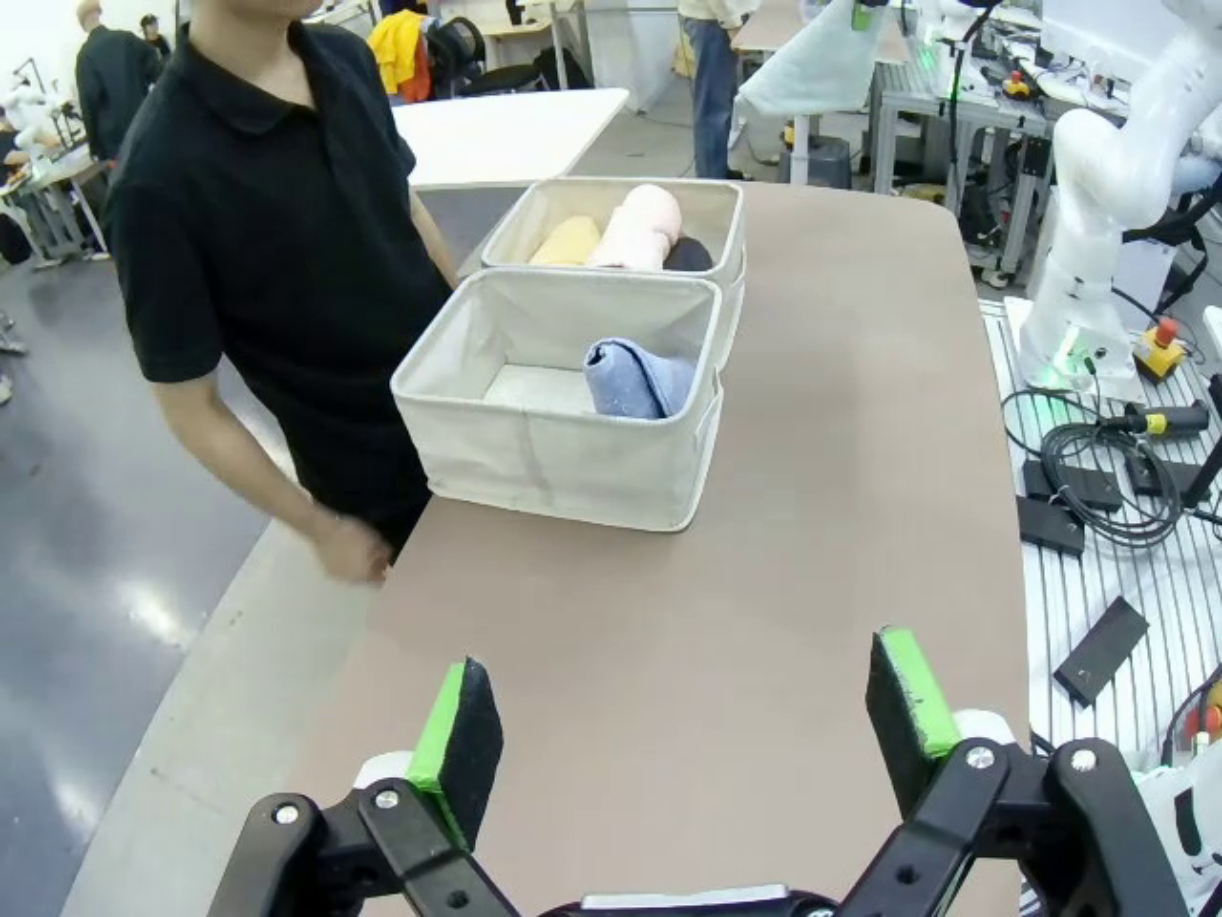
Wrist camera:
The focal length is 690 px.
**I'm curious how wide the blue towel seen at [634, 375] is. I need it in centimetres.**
5.8 centimetres

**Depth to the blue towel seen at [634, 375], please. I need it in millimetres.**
560 millimetres

